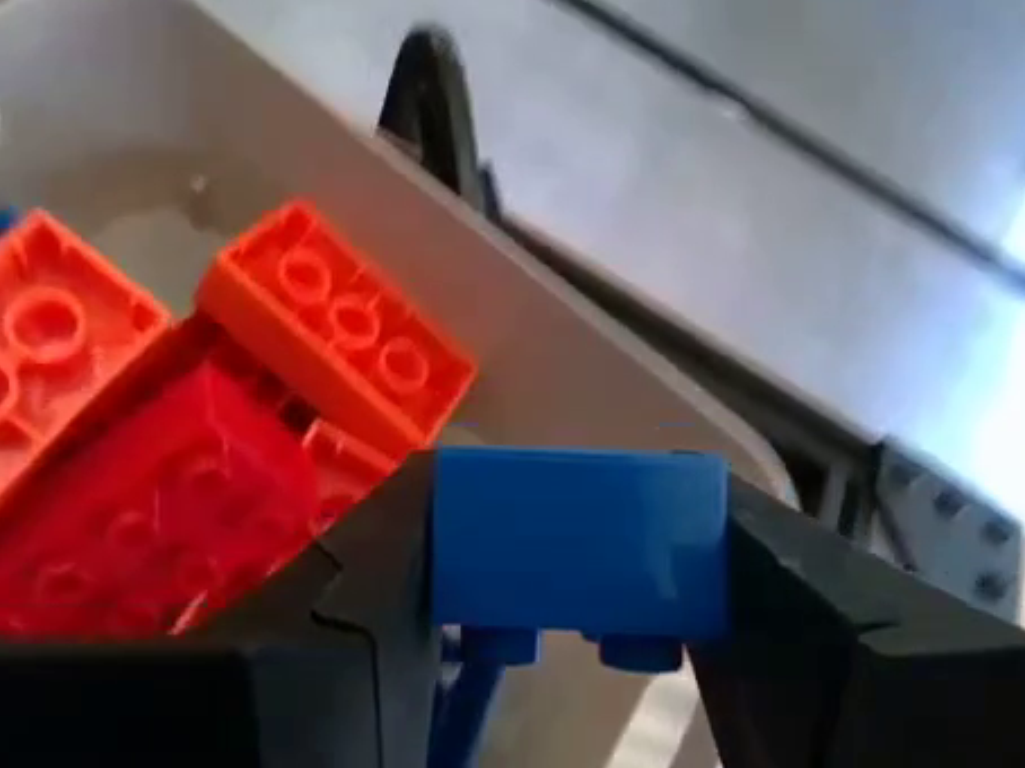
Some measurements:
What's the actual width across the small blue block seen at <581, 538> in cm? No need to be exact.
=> 2 centimetres
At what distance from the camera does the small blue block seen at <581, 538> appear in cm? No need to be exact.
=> 8 centimetres
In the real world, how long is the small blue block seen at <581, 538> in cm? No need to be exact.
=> 3 centimetres
